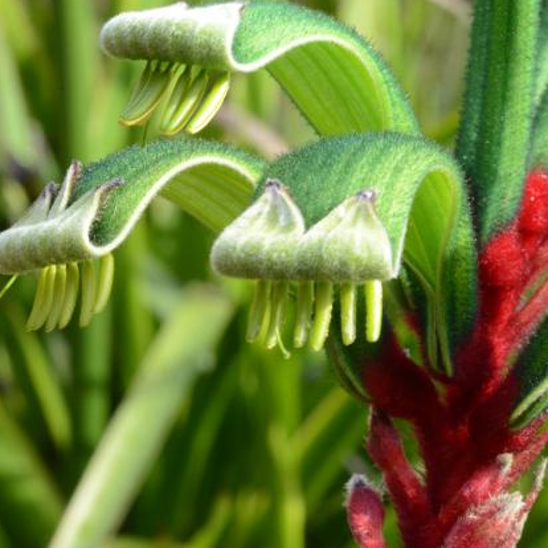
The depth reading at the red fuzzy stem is 27cm.
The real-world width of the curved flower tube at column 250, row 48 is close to 2cm.
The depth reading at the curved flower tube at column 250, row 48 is 25cm.
